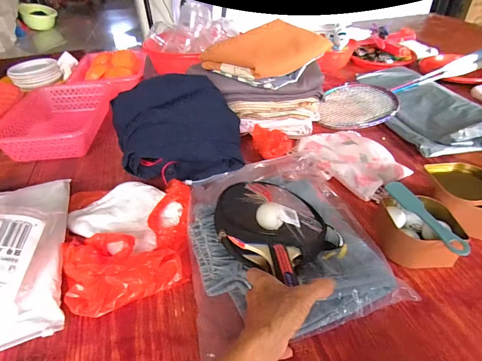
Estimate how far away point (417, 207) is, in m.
0.466
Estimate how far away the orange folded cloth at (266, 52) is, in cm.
77.8
